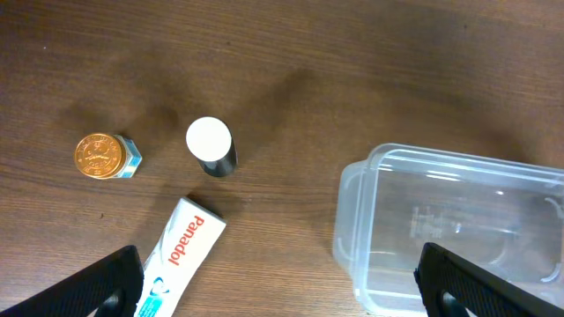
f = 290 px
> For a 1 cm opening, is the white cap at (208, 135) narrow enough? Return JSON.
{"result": false}
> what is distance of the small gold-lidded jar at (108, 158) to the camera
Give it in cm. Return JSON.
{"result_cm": 24.3}
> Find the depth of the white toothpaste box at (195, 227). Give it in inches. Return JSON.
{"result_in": 10.5}
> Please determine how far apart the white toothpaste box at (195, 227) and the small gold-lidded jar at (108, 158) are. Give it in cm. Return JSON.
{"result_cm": 9.6}
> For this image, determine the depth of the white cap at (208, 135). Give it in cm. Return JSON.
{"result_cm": 19.7}
